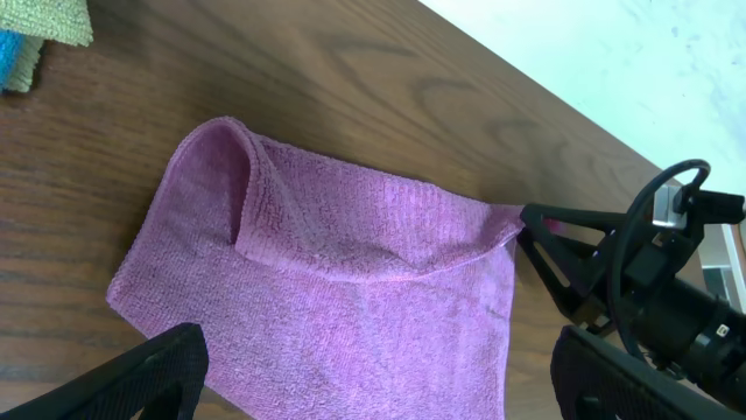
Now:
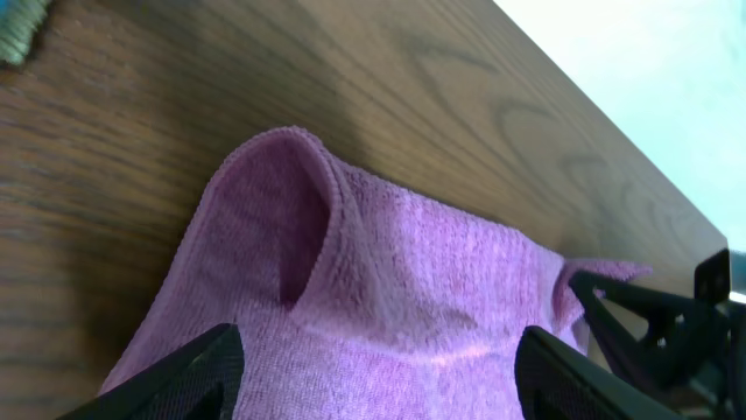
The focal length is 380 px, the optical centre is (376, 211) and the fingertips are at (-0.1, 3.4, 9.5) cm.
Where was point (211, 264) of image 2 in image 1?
[175, 216]
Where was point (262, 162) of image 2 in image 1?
[208, 145]
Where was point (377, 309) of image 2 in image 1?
[293, 237]
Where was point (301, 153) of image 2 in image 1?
[234, 135]
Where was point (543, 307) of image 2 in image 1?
[465, 245]
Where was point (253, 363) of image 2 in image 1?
[211, 282]
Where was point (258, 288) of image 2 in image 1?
[213, 233]
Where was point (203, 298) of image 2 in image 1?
[170, 237]
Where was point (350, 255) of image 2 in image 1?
[267, 198]
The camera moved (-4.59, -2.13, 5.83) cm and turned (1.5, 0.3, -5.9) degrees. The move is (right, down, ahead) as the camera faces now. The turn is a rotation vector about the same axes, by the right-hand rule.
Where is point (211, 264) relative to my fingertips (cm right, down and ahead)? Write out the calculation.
In image 1: (175, 216)
Lens distortion: small
Corrected for the turn = (175, 216) rotated by (-1.5, -0.3, 5.9) degrees = (172, 205)
Shift in y = 205 - 264 = -59 px
Pixels from centre = 205 - 211 = -6 px
Depth = (focal length × move down - pixels from centre × move ahead) / shift = (380 × (-2.13) - (-6) × 5.83) / (-59) = (-809.4 - (-34.98)) / (-59) = -774.42 / (-59) = 13.1 cm
Right of the camera = (x - centre x) × depth / focal length = (211 - 376) × 13.1 / 380 = -5.7 cm
Down from the camera = (y - centre y) × depth / focal length = (264 - 211) × 13.1 / 380 = 1.8 cm
Offset = (right, down, depth) - fingertips = (-5.7, 1.8, 13.1) - (-0.1, 3.4, 9.5) = (-5.6, -1.6, 3.6) cm
Between the fingers? no
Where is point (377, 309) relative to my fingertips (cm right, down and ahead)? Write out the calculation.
In image 1: (293, 237)
Lens distortion: small
Corrected for the turn = (293, 237) rotated by (-1.5, -0.3, 5.9) degrees = (288, 238)
Shift in x = 288 - 377 = -89 px
Pixels from centre = 288 - 376 = -88 px
Depth = (focal length × move right - pixels from centre × move ahead) / shift = (380 × (-4.59) - (-88) × 5.83) / (-89) = (-1744.2 - (-513.04)) / (-89) = -1231.16 / (-89) = 13.8 cm
Right of the camera = (x - centre x) × depth / focal length = (377 - 376) × 13.8 / 380 = 0.0 cm
Down from the camera = (y - centre y) × depth / focal length = (309 - 211) × 13.8 / 380 = 3.6 cm
Offset = (right, down, depth) - fingertips = (0.0, 3.6, 13.8) - (-0.1, 3.4, 9.5) = (0.1, 0.2, 4.3) cm
Between the fingers? no
